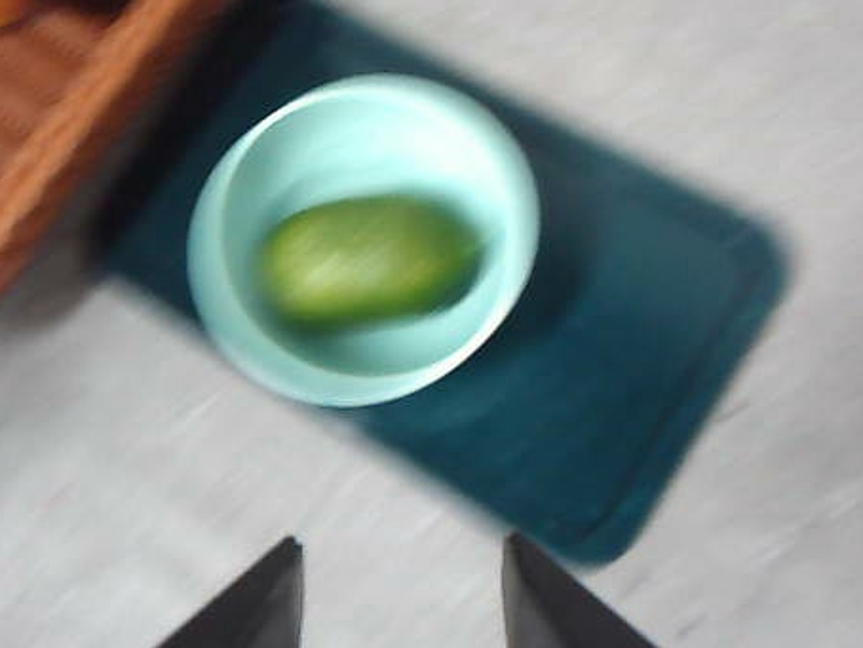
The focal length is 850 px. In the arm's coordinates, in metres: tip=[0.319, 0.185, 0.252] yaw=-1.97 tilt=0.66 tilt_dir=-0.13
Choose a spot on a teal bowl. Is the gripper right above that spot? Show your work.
Teal bowl: pixel (365, 133)
Spot straight below the gripper: (509, 579)
Gap right in the image: about -0.051 m
Gap up in the image: about 0.170 m
Image right, in the arm's axes = (cos(yaw), sin(yaw)) = (cos(-1.97), sin(-1.97)) = (-0.389, -0.921)
Image up, in the arm's axes = (-sin(yaw), cos(yaw)) = (0.921, -0.389)
Move = gap right * image right + gap up * image up = -0.051 * (-0.389, -0.921) + 0.170 * (0.921, -0.389) = (0.176, -0.019) m
Target = tip + move = (0.319, 0.185) + (0.176, -0.019) = (0.495, 0.166) m
Length of the move = sqrt(0.176^2 + (-0.019)^2) = 0.177 m
Lined up (within 0.02 m)? 0.177 >= 0.02, so no
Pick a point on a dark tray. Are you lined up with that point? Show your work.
Dark tray: pixel (567, 422)
Spot straight below the gripper: (509, 579)
Gap right in the image: about 0.024 m
Gap up in the image: about 0.060 m
Image right, in the arm's axes = (cos(yaw), sin(yaw)) = (cos(-1.97), sin(-1.97)) = (-0.389, -0.921)
Image up, in the arm's axes = (-sin(yaw), cos(yaw)) = (0.921, -0.389)
Move = gap right * image right + gap up * image up = 0.024 * (-0.389, -0.921) + 0.060 * (0.921, -0.389) = (0.046, -0.045) m
Target = tip + move = (0.319, 0.185) + (0.046, -0.045) = (0.365, 0.140) m
Length of the move = sqrt(0.046^2 + (-0.045)^2) = 0.064 m
Lined up (within 0.02 m)? 0.064 >= 0.02, so no
